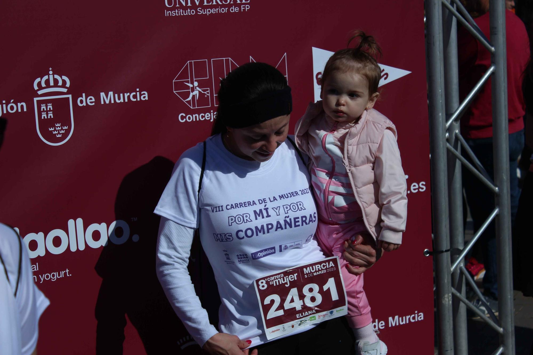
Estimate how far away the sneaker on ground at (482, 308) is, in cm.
412.1
